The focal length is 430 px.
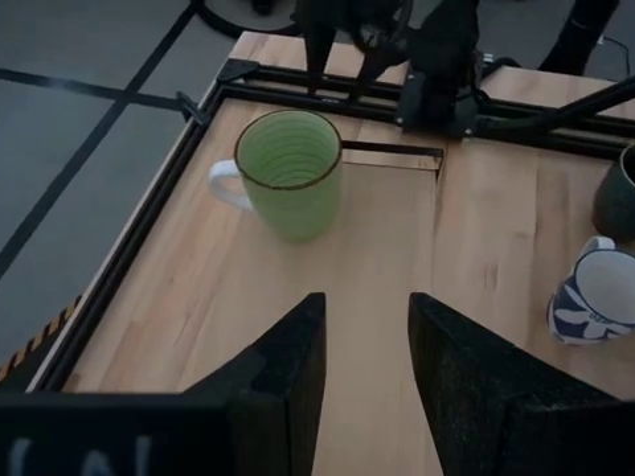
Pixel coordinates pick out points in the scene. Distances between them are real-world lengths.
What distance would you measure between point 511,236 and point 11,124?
220.1cm

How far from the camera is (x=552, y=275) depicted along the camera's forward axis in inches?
21.30

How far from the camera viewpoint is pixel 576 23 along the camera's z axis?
1529 millimetres

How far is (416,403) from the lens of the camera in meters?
0.341

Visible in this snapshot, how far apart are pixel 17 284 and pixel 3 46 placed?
1541 millimetres

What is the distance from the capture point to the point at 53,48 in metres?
2.273

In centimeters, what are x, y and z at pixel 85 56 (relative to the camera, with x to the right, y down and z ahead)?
(-118.1, -92.7, 222.1)

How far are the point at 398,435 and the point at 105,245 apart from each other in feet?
4.884

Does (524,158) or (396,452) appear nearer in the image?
(396,452)

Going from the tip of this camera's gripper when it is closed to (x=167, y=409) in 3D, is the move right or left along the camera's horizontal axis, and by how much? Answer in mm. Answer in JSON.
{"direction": "left", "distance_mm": 27}

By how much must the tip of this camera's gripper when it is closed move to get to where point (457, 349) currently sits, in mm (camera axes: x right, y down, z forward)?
(10, 0, -35)

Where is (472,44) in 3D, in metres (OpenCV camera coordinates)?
(0.207, -0.257, 0.559)

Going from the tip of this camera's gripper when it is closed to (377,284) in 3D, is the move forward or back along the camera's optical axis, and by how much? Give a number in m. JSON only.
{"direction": "forward", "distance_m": 0.287}

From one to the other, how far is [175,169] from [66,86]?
6.029ft

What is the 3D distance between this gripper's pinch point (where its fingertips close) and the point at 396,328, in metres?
0.278

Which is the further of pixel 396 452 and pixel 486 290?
pixel 486 290

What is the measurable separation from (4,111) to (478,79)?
2.172m

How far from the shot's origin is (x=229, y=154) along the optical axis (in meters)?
0.692

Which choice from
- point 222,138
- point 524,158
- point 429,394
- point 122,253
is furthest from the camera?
point 222,138

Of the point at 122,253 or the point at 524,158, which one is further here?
the point at 524,158

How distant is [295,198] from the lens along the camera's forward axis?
1.148 ft

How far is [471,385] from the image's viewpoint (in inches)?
2.69

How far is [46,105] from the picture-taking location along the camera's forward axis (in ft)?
6.625

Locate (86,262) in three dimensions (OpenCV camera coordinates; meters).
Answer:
(-0.811, 0.087, 1.532)

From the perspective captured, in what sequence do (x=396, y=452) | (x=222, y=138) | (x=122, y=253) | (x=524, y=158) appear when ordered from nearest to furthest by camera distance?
1. (x=396, y=452)
2. (x=122, y=253)
3. (x=524, y=158)
4. (x=222, y=138)

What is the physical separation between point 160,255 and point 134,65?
1.904 m

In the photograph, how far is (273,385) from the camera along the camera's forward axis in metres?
0.062
